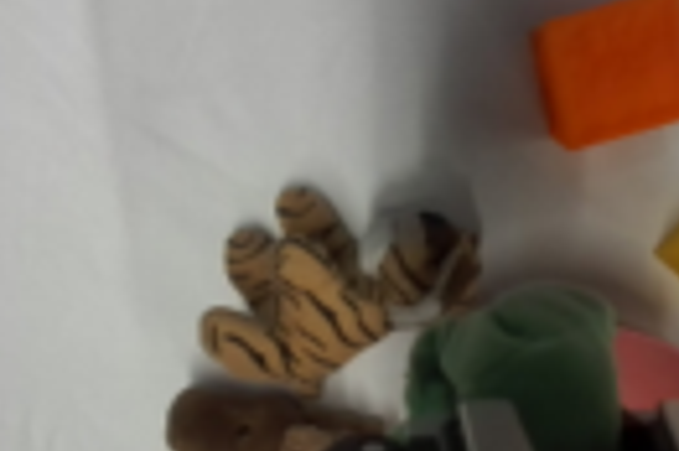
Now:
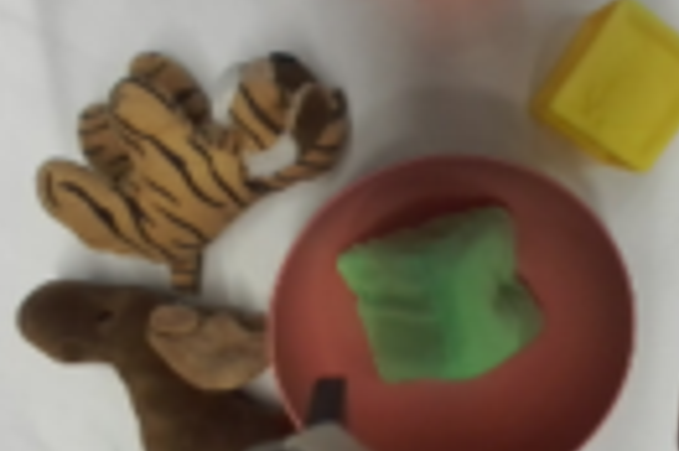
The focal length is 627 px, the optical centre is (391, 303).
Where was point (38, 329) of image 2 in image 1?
[187, 444]
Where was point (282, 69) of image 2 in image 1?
[432, 232]
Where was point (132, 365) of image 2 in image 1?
out of view
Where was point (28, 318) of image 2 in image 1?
[177, 432]
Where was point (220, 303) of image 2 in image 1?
[339, 408]
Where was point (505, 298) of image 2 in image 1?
hidden
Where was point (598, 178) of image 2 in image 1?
out of view
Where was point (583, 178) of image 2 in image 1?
out of view
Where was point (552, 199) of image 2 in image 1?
out of view
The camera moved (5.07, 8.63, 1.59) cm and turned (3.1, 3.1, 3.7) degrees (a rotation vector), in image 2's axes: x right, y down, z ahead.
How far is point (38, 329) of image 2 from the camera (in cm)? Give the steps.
In image 1: (187, 444)
Lens distortion: small
With the camera's turn undone = (187, 444) rotated by (-3.1, -3.1, -3.7) degrees = (157, 498)
Shift in y = 498 - 329 = 169 px
Pixels from centre = 498 - 303 = 195 px
Depth = (focal length * move down - pixels from centre * move ahead) / shift = (627 * 8.63 - 195 * 1.59) / 169 = (5411.01 - 310.05) / 169 = 5100.96 / 169 = 30.2 cm
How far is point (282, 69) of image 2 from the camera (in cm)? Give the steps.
In image 1: (432, 232)
Lens distortion: small
With the camera's turn undone = (432, 232) rotated by (-3.1, -3.1, -3.7) degrees = (394, 265)
Shift in y = 265 - 69 = 196 px
Pixels from centre = 265 - 303 = -38 px
Depth = (focal length * move down - pixels from centre * move ahead) / shift = (627 * 8.63 - (-38) * 1.59) / 196 = (5411.01 - (-60.42)) / 196 = 5471.43 / 196 = 27.9 cm
